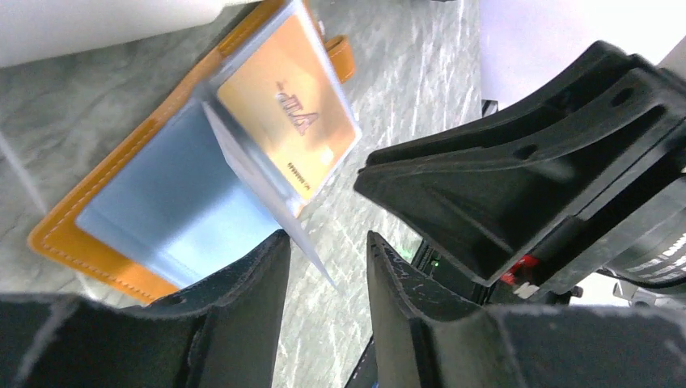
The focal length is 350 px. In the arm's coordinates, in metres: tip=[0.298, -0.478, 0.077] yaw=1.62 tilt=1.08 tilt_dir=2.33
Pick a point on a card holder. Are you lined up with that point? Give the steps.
Card holder: at (58, 238)
Going straight down, the gripper lands at: (249, 214)
Offset right in the image ≈ -0.078 m
Offset up in the image ≈ 0.012 m (measured in the arm's xy plane; from this camera angle, the point appears below the landing spot)
Image right, in the arm's axes = (cos(yaw), sin(yaw)) = (cos(1.62), sin(1.62)) = (-0.049, 0.999)
Image up, in the arm's axes = (-sin(yaw), cos(yaw)) = (-0.999, -0.049)
Move = offset right × image right + offset up × image up = -0.078 × (-0.049, 0.999) + 0.012 × (-0.999, -0.049) = (-0.008, -0.079) m
Target = tip + move = (0.298, -0.478) + (-0.008, -0.079) = (0.290, -0.557) m
Length of the move = √((-0.008)² + (-0.079)²) = 0.079 m
Lined up (within 0.02 m)? 0.079 ≥ 0.02, so no
